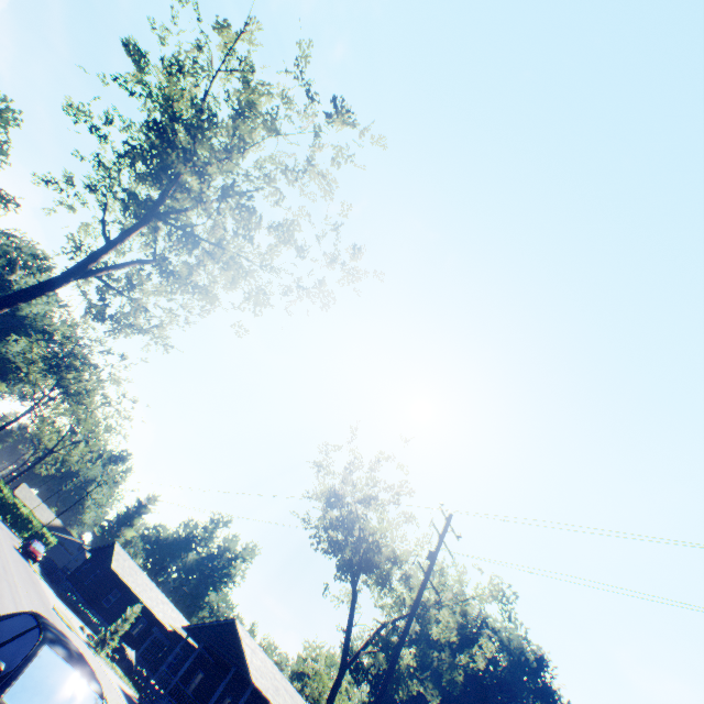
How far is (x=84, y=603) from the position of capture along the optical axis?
38656mm

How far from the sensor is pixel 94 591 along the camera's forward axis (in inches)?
1550

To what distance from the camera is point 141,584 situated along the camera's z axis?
43.8 m

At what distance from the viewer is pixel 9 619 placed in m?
5.57

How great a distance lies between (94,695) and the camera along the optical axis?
16.1 ft

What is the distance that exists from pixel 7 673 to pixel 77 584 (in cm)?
5269

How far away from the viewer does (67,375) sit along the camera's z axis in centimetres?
5138

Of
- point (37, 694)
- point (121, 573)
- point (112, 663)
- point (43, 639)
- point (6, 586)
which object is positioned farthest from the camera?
point (121, 573)

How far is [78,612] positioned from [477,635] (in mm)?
42204

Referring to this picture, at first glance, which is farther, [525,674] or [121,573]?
[121,573]

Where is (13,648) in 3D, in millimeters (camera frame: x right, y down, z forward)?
(-4531, 3971, 4715)

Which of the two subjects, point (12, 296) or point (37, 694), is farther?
point (12, 296)

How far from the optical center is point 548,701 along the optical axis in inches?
1458

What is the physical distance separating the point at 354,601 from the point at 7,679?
75.6 feet

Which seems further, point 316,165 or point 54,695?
point 316,165

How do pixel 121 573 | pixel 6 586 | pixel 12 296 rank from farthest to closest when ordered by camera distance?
pixel 121 573, pixel 6 586, pixel 12 296

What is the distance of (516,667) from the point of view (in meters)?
37.7

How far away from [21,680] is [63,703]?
2.09 ft

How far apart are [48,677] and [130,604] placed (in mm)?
50091

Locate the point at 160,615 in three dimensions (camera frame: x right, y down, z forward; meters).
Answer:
(-23.28, 31.95, 42.69)

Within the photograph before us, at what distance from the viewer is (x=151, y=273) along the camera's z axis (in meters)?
23.1

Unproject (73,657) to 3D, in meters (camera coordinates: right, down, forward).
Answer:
(-3.97, 4.34, 5.01)

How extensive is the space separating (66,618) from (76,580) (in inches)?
897
